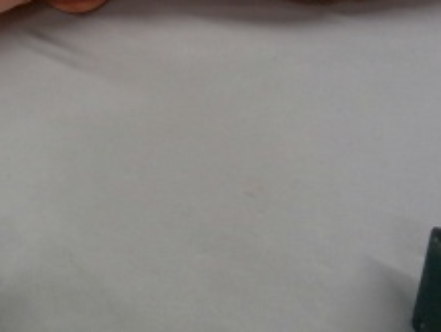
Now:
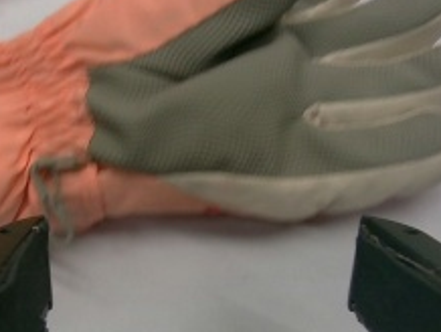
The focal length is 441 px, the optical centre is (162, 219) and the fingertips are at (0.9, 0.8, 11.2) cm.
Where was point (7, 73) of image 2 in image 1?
out of view
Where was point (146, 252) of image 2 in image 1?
[162, 36]
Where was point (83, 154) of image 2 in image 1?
out of view
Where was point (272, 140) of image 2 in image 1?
out of view
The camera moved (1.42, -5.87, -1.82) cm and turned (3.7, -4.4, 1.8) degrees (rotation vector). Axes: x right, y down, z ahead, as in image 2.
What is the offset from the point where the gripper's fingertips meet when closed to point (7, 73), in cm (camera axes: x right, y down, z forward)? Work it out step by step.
In image 1: out of view, so can't triangulate
Depth ≈ 15.5 cm
Right of the camera = (x - centre x) · depth / focal length = (7 - 162) · 15.5 / 441 = -5.4 cm
Down from the camera = (y - centre y) · depth / focal length = (73 - 219) · 15.5 / 441 = -5.1 cm
Offset = (right, down, depth) - fingertips = (-5.4, -5.1, 15.5) - (0.9, 0.8, 11.2) = (-6.3, -5.9, 4.3) cm
Between the fingers? no
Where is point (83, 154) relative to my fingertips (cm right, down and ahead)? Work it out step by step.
In image 1: out of view, so can't triangulate
Depth ≈ 14.4 cm
Right of the camera = (x - centre x) · depth / focal length = (83 - 162) · 14.4 / 441 = -2.6 cm
Down from the camera = (y - centre y) · depth / focal length = (154 - 219) · 14.4 / 441 = -2.1 cm
Offset = (right, down, depth) - fingertips = (-2.6, -2.1, 14.4) - (0.9, 0.8, 11.2) = (-3.5, -2.9, 3.2) cm
Between the fingers? no
